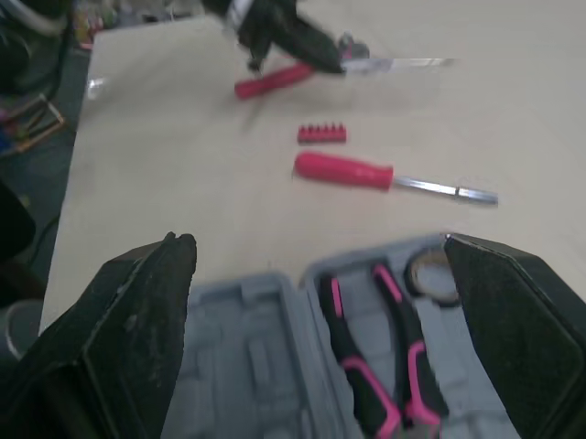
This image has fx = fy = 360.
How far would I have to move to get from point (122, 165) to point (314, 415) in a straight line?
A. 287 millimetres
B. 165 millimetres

A

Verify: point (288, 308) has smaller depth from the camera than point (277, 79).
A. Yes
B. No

A

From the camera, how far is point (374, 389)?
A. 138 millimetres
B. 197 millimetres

B

